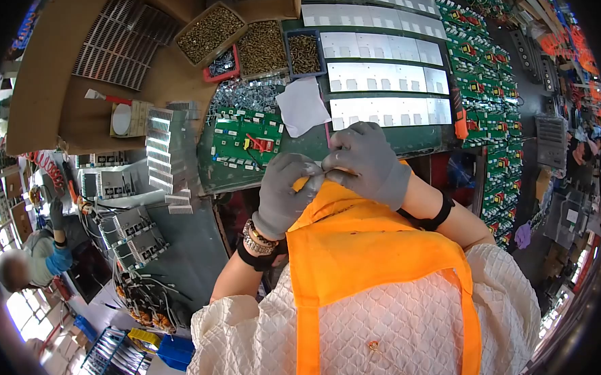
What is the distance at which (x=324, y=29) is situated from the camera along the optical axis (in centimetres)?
47.4

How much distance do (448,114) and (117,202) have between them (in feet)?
4.096

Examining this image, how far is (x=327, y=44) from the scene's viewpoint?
47.2 centimetres

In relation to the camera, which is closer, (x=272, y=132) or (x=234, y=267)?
(x=234, y=267)

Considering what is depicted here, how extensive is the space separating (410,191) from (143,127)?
0.681 metres

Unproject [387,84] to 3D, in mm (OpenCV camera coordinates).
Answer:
(253, -293, 510)

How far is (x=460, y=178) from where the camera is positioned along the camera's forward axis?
92.9 cm

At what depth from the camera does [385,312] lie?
0.170 metres

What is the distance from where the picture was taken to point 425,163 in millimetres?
1234

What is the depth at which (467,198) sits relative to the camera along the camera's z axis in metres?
1.079

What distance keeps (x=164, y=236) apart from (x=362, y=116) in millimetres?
773

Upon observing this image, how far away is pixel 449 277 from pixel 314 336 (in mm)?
154

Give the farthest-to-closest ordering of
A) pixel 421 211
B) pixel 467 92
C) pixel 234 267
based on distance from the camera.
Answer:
pixel 467 92
pixel 234 267
pixel 421 211

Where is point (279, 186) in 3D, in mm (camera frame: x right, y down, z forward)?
(-28, -1, 284)

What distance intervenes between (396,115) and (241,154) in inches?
18.06

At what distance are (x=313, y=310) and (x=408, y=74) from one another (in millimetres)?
642

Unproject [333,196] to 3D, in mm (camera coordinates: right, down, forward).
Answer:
(70, 20, 443)

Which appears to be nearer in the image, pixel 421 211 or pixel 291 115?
pixel 421 211

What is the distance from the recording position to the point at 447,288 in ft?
0.526

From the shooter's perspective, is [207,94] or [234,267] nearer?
[234,267]

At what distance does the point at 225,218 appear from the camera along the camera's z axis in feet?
3.252

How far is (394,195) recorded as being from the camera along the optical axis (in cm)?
27.5

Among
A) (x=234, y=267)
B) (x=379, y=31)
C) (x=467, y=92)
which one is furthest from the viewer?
(x=467, y=92)
